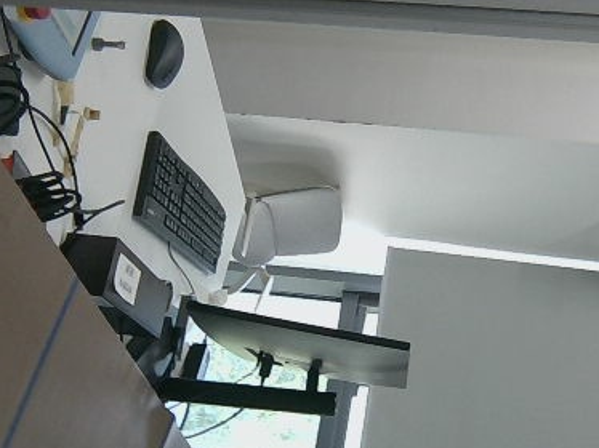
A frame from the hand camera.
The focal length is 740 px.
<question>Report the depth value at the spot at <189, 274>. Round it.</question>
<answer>1.45 m</answer>
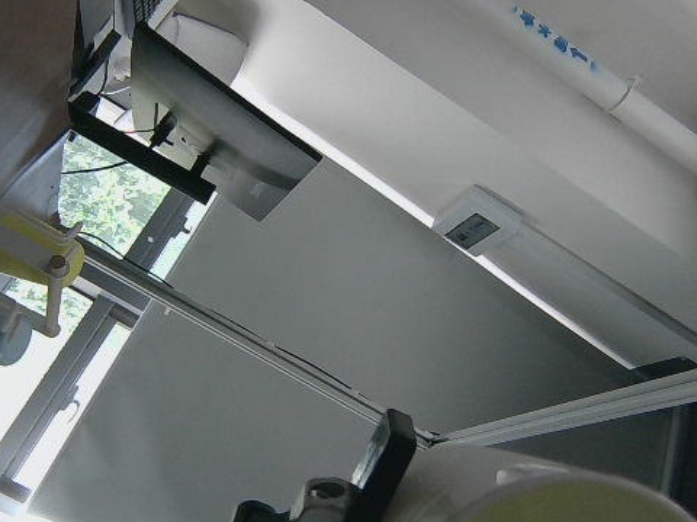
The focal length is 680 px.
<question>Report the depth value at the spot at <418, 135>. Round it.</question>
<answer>2.54 m</answer>
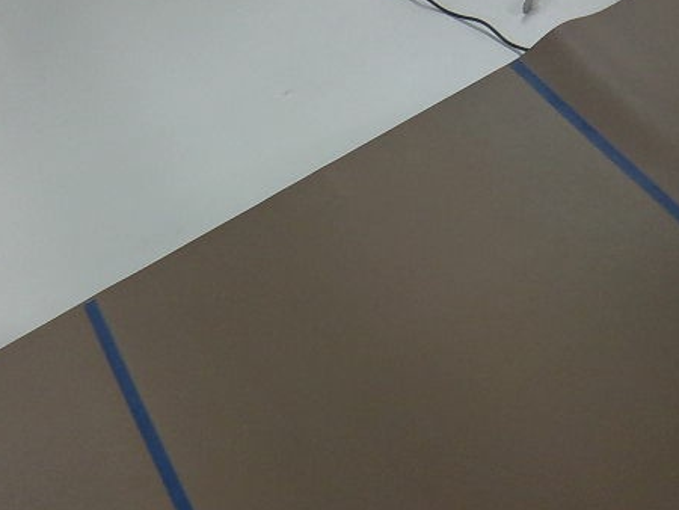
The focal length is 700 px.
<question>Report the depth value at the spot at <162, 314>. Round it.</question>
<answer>0.53 m</answer>
